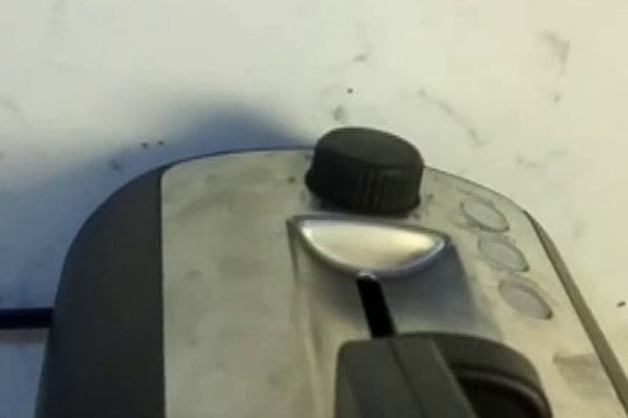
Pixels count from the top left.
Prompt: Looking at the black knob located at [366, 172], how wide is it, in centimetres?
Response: 2.7 cm

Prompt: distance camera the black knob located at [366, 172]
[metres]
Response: 0.250 m

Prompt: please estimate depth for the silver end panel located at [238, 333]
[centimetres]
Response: 20.9 cm

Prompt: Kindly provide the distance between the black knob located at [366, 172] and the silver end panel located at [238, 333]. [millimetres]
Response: 64 mm

